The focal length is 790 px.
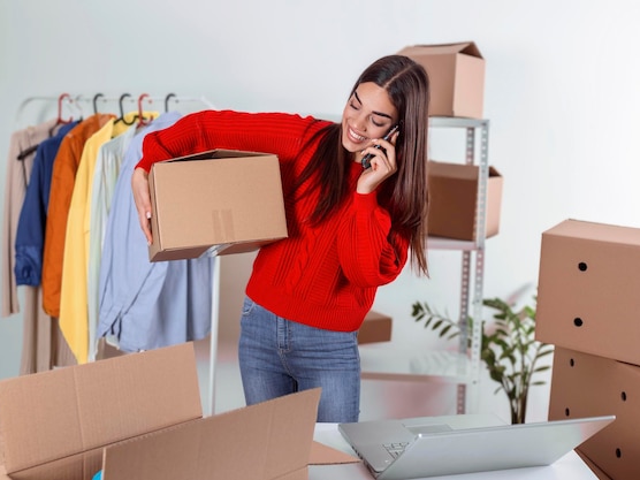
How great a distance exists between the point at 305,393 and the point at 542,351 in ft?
7.71

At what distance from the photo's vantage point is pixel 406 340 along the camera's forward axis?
312 centimetres

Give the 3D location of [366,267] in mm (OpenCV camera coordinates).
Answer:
(93, 55, 1579)

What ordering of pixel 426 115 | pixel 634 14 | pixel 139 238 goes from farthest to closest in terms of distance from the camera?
pixel 634 14 > pixel 139 238 > pixel 426 115

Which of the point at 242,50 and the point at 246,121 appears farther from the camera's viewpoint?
the point at 242,50

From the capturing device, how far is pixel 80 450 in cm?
100

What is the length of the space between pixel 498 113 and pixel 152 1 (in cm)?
136

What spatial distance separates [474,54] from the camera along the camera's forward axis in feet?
8.36

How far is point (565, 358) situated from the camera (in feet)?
5.59

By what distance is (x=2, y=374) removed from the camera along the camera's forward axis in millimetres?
3134

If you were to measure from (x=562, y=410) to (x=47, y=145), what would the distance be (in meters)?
1.79

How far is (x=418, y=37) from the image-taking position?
2.96 meters

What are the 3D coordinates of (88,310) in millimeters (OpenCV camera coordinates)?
(-717, 217, 2463)

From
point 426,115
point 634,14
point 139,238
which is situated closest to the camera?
point 426,115

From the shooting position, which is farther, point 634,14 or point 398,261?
point 634,14

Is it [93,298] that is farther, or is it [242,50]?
[242,50]

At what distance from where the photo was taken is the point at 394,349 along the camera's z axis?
2984 mm

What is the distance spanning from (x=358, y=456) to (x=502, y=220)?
1936 millimetres

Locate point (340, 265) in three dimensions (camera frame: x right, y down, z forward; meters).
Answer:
(0.04, 0.05, 1.66)

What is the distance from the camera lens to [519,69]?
118 inches

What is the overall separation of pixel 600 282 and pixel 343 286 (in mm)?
519

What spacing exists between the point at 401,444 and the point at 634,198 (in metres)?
2.11

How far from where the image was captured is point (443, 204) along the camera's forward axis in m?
2.67
